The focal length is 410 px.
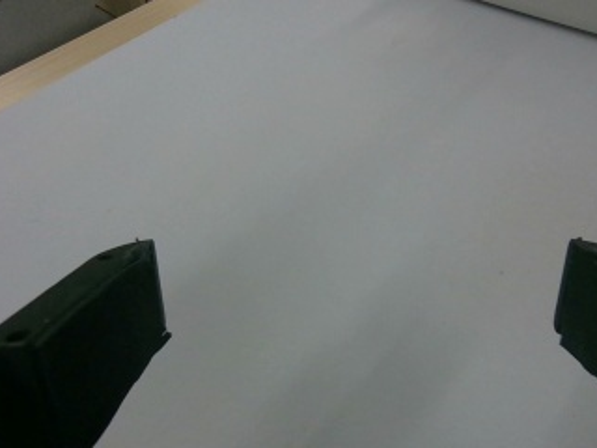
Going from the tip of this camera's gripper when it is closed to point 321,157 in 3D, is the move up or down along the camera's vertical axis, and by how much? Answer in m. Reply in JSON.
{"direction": "up", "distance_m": 0.049}

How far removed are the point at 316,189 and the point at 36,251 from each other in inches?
6.41

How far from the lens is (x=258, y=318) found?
0.646 feet

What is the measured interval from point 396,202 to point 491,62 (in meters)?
0.153

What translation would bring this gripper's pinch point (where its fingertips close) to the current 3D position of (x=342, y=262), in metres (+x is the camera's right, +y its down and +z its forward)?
(0.005, 0.012, 0.097)

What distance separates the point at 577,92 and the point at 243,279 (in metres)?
0.250

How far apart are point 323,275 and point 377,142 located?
0.329 ft

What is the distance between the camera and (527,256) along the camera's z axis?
196 mm

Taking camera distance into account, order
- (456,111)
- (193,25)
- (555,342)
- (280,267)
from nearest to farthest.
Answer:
(555,342)
(280,267)
(456,111)
(193,25)

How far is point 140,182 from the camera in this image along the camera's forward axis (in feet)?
0.861

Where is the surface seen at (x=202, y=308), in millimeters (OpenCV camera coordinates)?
(-47, 42, 204)

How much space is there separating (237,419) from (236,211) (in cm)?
11.2

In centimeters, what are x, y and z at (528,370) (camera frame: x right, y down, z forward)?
(9.8, 6.3, 16.5)

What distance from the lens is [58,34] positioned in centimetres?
183.6

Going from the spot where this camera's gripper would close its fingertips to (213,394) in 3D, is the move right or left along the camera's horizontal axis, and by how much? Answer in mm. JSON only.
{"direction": "left", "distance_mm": 54}

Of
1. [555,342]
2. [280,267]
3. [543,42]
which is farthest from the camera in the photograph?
[543,42]

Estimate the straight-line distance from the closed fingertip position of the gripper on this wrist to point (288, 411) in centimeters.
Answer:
9.4

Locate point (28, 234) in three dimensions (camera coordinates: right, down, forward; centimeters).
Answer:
(-15.7, 0.6, 24.7)

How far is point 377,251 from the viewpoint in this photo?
21.0 cm

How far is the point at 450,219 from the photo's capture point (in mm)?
215

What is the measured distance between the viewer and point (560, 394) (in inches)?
6.23

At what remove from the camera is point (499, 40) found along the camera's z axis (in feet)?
1.000

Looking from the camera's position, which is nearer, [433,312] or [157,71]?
[433,312]

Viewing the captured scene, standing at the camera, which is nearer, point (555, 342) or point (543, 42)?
point (555, 342)

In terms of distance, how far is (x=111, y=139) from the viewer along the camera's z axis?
0.291 metres

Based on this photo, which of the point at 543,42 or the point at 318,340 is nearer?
the point at 318,340

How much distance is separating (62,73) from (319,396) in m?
0.368
